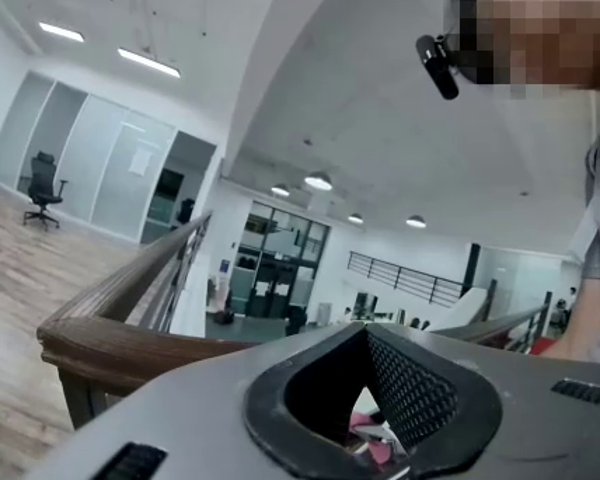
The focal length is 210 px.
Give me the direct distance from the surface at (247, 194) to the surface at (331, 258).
Approximately 16.2 ft.
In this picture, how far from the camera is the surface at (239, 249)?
About 29.7 ft from the camera.
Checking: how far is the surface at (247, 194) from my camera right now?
It's about 28.1 ft away.
